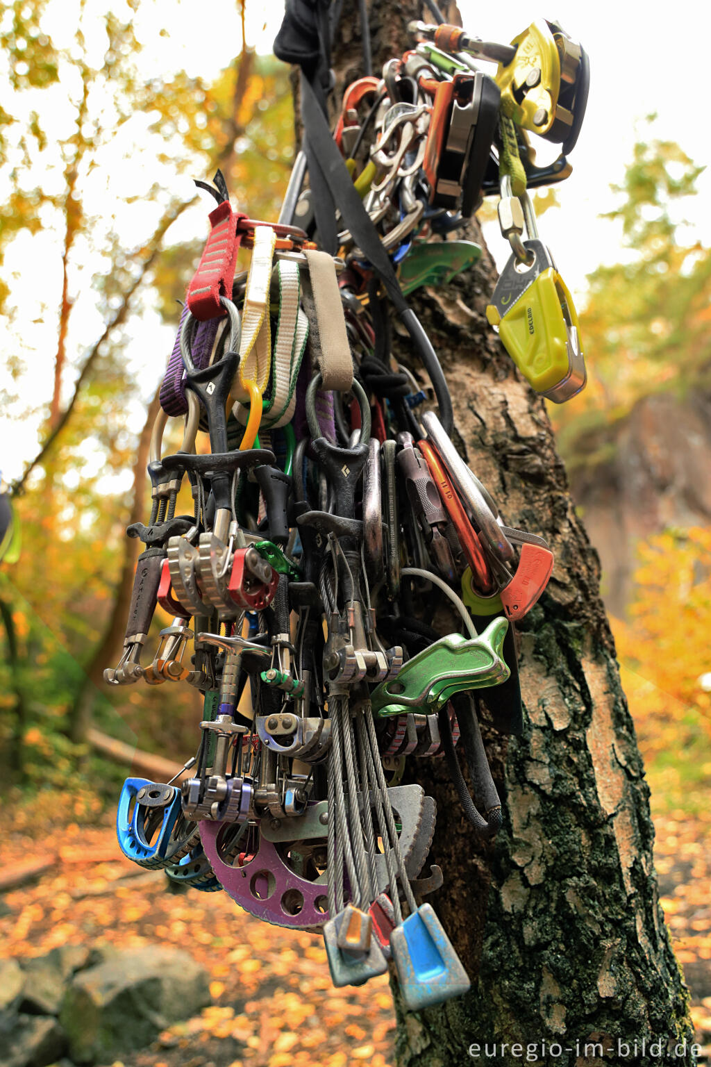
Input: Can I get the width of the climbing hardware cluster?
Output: 238 mm
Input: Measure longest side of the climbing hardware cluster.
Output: 540 mm
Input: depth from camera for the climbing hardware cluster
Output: 527 mm
